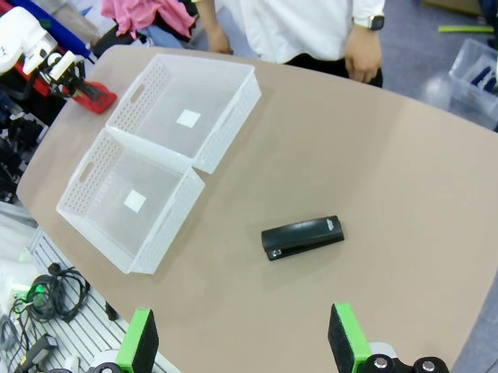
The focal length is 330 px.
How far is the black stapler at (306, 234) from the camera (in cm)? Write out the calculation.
True size ≈ 11.2 cm
Edge pixels: (264, 246), (340, 226)
Apparent size = √((340 − 264)² + (246 − 226)²) = 79 px
Depth = focal length × true size / apparent size = 330 × 11.2 / 79 = 46.8 cm
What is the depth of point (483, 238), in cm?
37.9
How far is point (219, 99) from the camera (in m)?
0.649
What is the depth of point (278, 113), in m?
0.583
